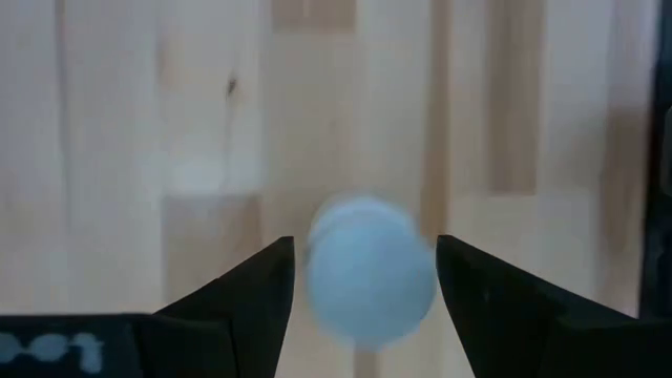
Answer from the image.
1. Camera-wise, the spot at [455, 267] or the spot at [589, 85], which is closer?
the spot at [455, 267]
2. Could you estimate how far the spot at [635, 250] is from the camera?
16.6 centimetres
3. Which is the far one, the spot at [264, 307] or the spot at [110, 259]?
the spot at [110, 259]
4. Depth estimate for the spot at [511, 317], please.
6.7 centimetres
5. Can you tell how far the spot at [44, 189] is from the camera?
15.5 centimetres
